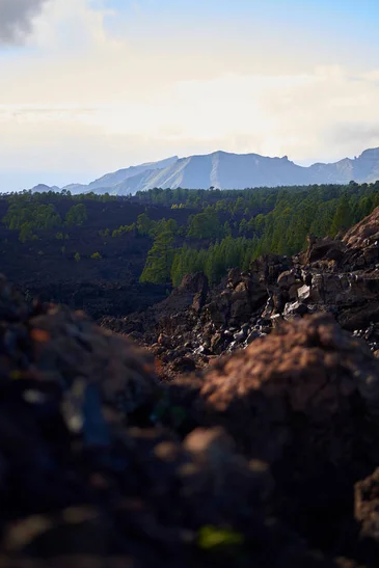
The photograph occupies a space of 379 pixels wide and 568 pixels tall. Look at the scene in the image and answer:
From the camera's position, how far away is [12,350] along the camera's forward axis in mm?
8100

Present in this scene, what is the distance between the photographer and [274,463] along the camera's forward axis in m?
9.01

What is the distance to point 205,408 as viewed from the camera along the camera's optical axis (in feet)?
30.6

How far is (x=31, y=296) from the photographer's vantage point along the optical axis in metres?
66.2

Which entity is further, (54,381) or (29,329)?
(29,329)

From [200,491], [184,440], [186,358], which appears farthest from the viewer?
[186,358]

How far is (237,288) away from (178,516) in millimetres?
32660

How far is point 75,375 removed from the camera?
8178mm

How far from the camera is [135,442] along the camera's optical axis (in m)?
6.57

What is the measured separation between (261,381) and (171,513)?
3.70 m

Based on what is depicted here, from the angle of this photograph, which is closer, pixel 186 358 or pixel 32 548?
pixel 32 548

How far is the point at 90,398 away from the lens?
6.46 m

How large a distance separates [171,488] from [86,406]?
1.27m

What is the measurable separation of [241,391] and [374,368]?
8.11 feet

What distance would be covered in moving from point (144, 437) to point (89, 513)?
1.89m

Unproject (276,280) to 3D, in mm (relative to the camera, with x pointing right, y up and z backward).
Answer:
(5544, 196, -36900)

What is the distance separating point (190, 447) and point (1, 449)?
218 centimetres

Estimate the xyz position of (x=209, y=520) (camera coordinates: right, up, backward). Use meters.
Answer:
(0.20, -2.46, -6.05)

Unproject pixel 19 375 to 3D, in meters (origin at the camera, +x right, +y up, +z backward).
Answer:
(-2.12, -1.14, -7.21)

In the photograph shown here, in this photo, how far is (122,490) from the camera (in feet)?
19.5

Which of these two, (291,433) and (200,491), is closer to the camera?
(200,491)

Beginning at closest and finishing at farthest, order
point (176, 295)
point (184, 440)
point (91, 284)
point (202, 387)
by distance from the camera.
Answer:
point (184, 440) → point (202, 387) → point (176, 295) → point (91, 284)

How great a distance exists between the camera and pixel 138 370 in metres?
9.49
